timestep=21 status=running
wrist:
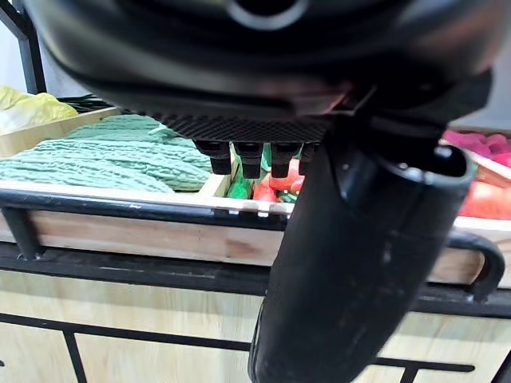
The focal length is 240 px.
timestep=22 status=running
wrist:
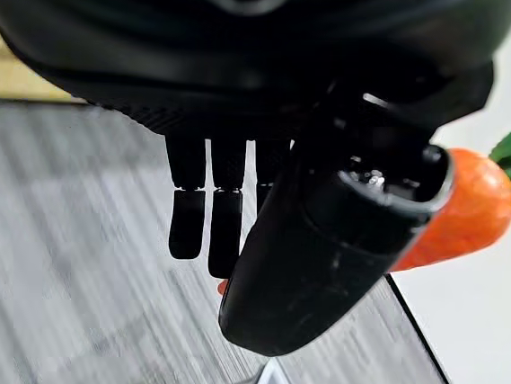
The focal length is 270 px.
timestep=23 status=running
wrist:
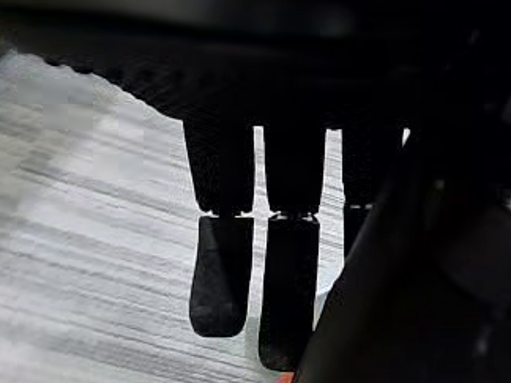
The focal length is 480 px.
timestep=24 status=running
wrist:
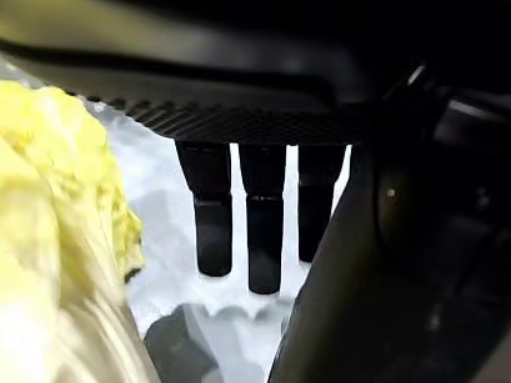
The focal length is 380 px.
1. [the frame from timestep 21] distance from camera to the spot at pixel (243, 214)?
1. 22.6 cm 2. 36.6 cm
1
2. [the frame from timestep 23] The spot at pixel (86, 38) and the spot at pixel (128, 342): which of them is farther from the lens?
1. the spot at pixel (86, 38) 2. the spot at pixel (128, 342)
2
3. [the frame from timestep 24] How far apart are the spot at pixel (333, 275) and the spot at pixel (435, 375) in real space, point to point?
2.5 cm.
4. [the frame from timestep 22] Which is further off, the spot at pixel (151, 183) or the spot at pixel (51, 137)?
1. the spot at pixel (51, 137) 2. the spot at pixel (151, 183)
2
